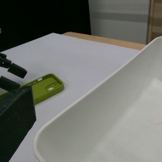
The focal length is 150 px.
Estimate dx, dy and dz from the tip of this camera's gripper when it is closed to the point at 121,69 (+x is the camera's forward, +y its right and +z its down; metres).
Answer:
(0.079, 0.036, -0.022)

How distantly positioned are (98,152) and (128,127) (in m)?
0.060

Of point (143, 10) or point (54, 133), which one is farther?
point (143, 10)

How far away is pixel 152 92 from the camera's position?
0.274 m

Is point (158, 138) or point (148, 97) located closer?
point (158, 138)

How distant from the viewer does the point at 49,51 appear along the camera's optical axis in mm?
552

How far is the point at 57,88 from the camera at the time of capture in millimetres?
322

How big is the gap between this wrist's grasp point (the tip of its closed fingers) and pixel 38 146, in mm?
72

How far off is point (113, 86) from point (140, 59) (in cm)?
7.3

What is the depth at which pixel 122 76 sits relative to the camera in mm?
199

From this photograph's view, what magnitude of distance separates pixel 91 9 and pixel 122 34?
49.6 cm

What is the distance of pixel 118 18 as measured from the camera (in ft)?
5.128

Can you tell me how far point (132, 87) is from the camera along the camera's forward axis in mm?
234

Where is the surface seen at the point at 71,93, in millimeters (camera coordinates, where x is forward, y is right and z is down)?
(317, -19, 27)

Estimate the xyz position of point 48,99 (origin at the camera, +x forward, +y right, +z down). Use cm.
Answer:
(31.3, -6.6, 3.9)

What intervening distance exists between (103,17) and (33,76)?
152.5 centimetres

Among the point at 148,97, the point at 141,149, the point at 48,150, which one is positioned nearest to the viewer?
the point at 48,150

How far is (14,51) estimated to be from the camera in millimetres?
611

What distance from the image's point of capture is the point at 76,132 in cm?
16.3

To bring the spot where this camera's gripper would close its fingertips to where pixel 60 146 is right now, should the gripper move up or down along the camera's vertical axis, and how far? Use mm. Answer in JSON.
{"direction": "down", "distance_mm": 60}

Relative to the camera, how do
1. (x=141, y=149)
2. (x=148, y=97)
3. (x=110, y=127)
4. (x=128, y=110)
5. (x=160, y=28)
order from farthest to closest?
(x=160, y=28) > (x=148, y=97) > (x=128, y=110) > (x=110, y=127) > (x=141, y=149)

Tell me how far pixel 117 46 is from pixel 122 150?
0.372 m

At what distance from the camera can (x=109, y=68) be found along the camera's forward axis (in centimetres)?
37.6

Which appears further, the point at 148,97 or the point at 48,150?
the point at 148,97

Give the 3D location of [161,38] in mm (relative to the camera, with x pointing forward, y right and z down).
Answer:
(254, 146, -78)

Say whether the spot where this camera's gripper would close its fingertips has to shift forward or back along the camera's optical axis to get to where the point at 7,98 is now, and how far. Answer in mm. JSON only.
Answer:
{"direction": "back", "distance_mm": 37}

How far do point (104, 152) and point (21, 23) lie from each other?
3.847 feet
